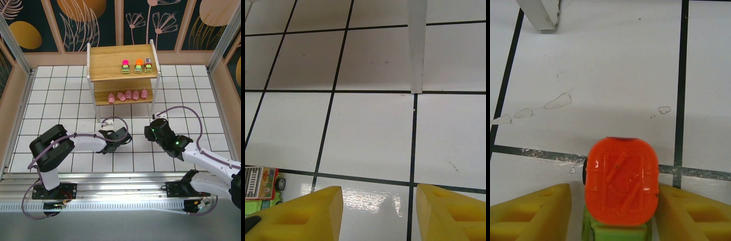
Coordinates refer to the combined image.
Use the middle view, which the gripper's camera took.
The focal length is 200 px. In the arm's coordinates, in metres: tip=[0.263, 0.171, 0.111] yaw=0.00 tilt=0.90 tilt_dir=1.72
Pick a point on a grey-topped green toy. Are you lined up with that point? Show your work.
Grey-topped green toy: at (257, 182)
Going straight down, the gripper lands at: (398, 203)
Offset right in the image ≈ -0.124 m
Offset up in the image ≈ 0.018 m
Image right, in the arm's axes = (cos(yaw), sin(yaw)) = (cos(0.00), sin(0.00)) = (1.000, 0.000)
Image up, in the arm's axes = (-sin(yaw), cos(yaw)) = (0.000, 1.000)
Move = offset right × image right + offset up × image up = -0.124 × (1.000, 0.000) + 0.018 × (0.000, 1.000) = (-0.124, 0.018) m
New position = tip + move = (0.263, 0.171) + (-0.124, 0.018) = (0.139, 0.189) m
Distance to move = √((-0.124)² + 0.018²) = 0.125 m
Lined up (within 0.02 m)? 0.125 ≥ 0.02, so no
